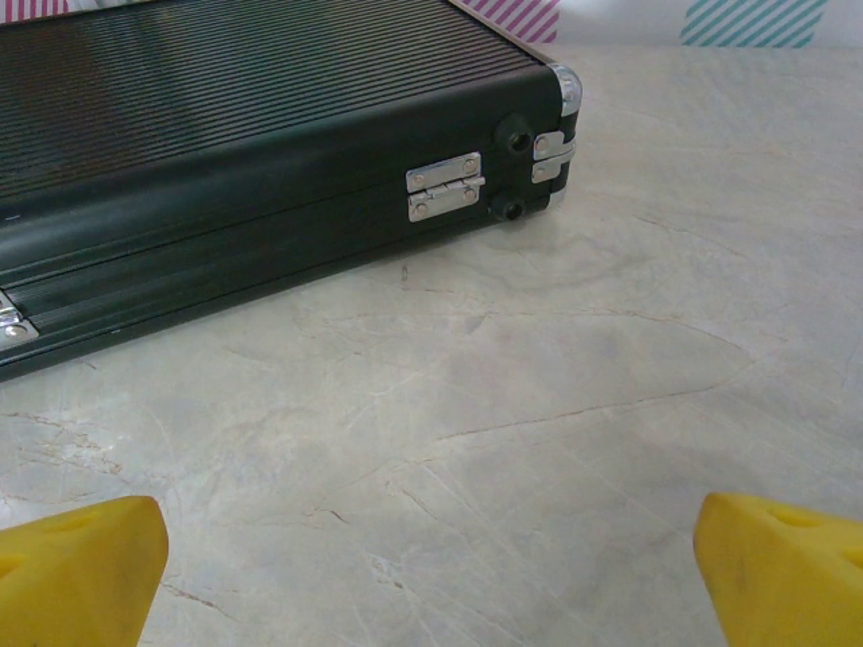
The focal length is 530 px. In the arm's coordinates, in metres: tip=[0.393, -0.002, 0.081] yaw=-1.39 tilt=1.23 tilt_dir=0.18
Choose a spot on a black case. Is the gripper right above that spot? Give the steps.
Black case: pixel (208, 155)
Going straight down, the gripper lands at: (431, 631)
Gap right in the picture ≈ -0.072 m
Gap up in the picture ≈ 0.125 m
Picture right, in the arm's axes = (cos(yaw), sin(yaw)) = (cos(-1.39), sin(-1.39)) = (0.180, -0.984)
Picture up, in the arm's axes = (-sin(yaw), cos(yaw)) = (0.984, 0.180)
Move = gap right × picture right + gap up × picture up = -0.072 × (0.180, -0.984) + 0.125 × (0.984, 0.180) = (0.110, 0.093) m
Goal = tip + move = (0.393, -0.002) + (0.110, 0.093) = (0.503, 0.091) m
Distance to move = √(0.110² + 0.093²) = 0.144 m
Lined up (within 0.02 m)? 0.144 ≥ 0.02, so no
